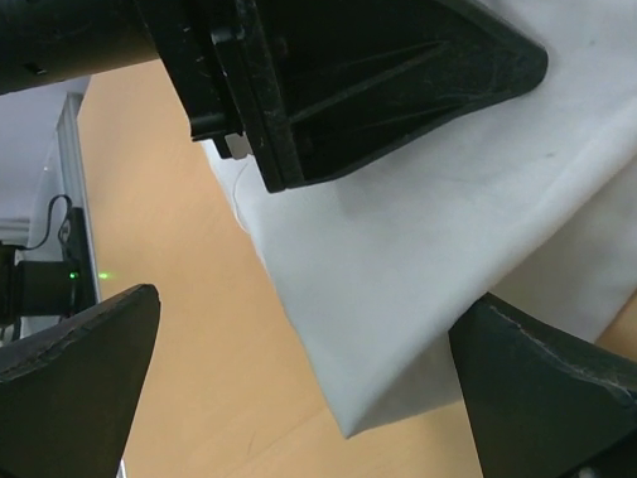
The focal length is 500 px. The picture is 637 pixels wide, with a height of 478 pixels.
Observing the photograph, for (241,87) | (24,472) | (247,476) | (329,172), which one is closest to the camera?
(24,472)

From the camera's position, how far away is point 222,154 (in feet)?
0.450

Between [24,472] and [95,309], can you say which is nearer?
[24,472]

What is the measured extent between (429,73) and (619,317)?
0.287 ft

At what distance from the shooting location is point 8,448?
0.255 ft

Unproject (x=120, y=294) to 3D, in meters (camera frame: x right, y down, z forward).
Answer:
(-0.052, 0.014, 0.130)

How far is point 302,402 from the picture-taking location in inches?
9.98

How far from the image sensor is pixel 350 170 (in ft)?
0.444

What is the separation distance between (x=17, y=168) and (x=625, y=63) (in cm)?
84.7

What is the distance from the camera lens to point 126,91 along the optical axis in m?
0.510

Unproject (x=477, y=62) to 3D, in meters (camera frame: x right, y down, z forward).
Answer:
(0.041, -0.046, 0.128)

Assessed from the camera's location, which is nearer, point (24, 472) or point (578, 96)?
point (24, 472)

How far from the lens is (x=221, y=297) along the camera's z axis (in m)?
0.326

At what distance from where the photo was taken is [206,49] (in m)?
0.117

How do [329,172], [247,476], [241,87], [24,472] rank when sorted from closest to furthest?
1. [24,472]
2. [241,87]
3. [329,172]
4. [247,476]

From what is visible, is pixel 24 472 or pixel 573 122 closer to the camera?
pixel 24 472

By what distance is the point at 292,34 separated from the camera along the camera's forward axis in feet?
0.381

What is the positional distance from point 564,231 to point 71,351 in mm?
134

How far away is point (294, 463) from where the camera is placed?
0.836 feet

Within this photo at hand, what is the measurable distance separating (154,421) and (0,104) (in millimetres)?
523

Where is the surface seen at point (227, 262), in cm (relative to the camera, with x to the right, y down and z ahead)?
(-5.9, 1.5, 32.3)

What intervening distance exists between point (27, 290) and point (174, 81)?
49.2 centimetres

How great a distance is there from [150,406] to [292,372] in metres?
0.202
